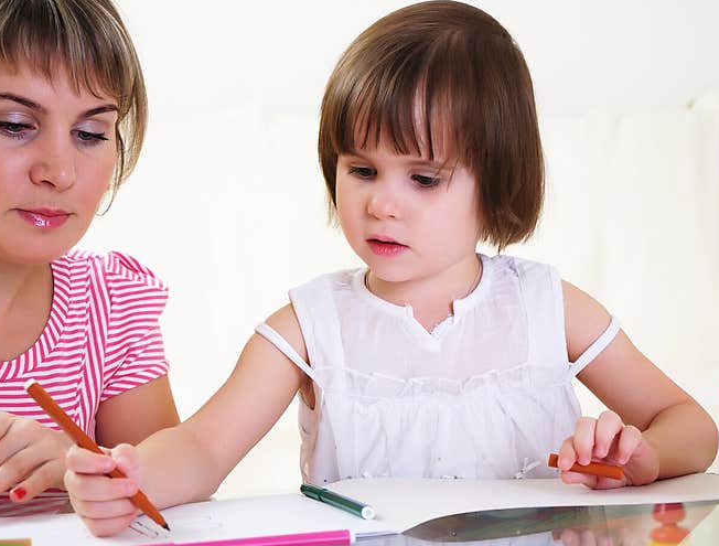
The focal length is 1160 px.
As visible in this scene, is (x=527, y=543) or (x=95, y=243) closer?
(x=527, y=543)

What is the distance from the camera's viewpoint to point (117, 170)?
113 centimetres

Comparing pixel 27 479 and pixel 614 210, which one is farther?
pixel 614 210

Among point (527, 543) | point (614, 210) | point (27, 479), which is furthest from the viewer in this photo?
point (614, 210)

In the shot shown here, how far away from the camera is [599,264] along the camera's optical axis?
1756mm

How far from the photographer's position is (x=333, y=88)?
1008mm

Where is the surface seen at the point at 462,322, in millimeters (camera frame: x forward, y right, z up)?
(1033, 92, -44)

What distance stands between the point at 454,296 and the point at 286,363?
6.6 inches

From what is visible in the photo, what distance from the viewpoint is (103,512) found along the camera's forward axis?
2.25ft

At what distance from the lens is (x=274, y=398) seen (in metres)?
0.99

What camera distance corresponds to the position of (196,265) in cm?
179

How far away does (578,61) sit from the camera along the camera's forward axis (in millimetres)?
2091

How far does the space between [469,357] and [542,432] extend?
0.09m

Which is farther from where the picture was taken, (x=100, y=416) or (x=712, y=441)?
(x=100, y=416)

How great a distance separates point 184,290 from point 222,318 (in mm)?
80

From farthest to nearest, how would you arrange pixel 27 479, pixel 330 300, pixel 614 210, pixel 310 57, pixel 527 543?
pixel 310 57 > pixel 614 210 > pixel 330 300 > pixel 27 479 > pixel 527 543

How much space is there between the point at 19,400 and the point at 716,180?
1.19m

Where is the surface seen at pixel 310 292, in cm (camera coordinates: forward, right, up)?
(105, -4, -2)

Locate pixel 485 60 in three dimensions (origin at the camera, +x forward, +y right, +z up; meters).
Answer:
(1.00, 0.11, 0.18)

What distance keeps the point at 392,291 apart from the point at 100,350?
11.3 inches

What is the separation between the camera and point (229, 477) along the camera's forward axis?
1418mm

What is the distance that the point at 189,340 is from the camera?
1.73 m

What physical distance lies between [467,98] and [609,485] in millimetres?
344
